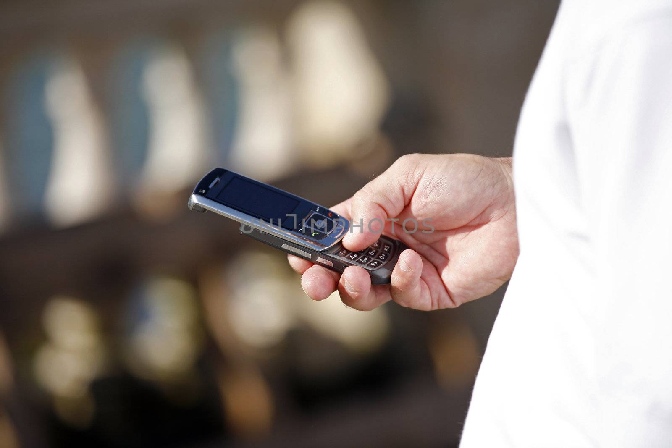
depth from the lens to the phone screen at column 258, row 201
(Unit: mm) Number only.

455

